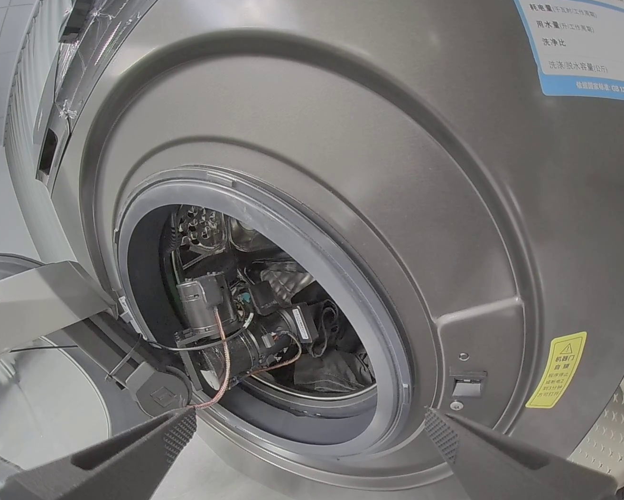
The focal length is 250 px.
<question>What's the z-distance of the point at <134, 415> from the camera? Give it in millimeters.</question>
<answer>Roughly 263 millimeters</answer>
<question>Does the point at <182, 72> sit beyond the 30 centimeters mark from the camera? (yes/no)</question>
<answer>No</answer>
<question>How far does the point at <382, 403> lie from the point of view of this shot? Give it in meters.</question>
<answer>Roughly 0.142 meters</answer>
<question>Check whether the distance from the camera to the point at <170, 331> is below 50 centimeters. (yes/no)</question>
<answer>Yes</answer>
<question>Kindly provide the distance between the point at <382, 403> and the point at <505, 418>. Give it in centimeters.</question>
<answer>Roughly 8.0 centimeters</answer>
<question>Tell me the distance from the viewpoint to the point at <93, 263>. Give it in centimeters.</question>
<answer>Roughly 26.2 centimeters</answer>
